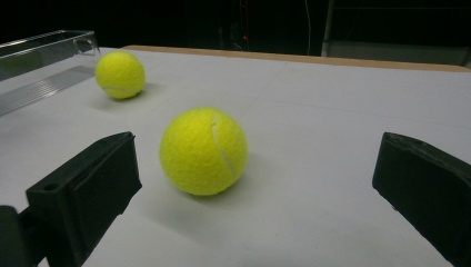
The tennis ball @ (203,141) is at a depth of 16 centimeters.
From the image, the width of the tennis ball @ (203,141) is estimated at 6 centimeters.
